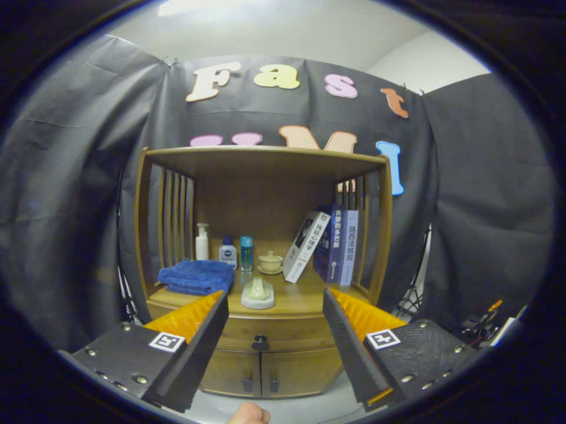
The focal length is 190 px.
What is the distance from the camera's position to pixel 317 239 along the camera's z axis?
550 mm

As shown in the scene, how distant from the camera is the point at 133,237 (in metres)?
0.642

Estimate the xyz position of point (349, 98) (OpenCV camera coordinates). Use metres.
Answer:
(0.365, -0.709, 0.827)

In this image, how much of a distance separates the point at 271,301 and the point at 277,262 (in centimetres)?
23.4

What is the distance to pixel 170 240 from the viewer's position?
47.6cm

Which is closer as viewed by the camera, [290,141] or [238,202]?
[238,202]

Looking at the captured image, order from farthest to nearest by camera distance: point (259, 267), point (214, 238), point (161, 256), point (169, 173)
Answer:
1. point (214, 238)
2. point (259, 267)
3. point (169, 173)
4. point (161, 256)

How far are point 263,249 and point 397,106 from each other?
1.220m

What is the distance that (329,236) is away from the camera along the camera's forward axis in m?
0.557

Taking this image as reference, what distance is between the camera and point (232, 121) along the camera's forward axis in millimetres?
775

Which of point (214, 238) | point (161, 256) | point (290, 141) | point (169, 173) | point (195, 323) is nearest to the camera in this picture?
point (195, 323)

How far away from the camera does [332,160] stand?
0.428 meters

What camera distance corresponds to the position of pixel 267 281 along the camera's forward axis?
0.548m

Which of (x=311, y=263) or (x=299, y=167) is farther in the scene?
(x=311, y=263)

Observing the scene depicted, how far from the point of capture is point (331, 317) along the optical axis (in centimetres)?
11.0

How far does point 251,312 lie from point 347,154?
44.7 cm

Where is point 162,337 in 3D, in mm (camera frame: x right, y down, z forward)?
(-56, 67, 58)

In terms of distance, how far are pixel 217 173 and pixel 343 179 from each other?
0.418 meters

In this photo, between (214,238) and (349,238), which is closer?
(349,238)

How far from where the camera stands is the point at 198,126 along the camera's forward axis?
75.9cm

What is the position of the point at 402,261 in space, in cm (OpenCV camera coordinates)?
(64.8, 29.9, 86.8)

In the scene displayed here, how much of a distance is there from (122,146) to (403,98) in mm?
1639

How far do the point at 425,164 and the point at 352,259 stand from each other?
839 mm
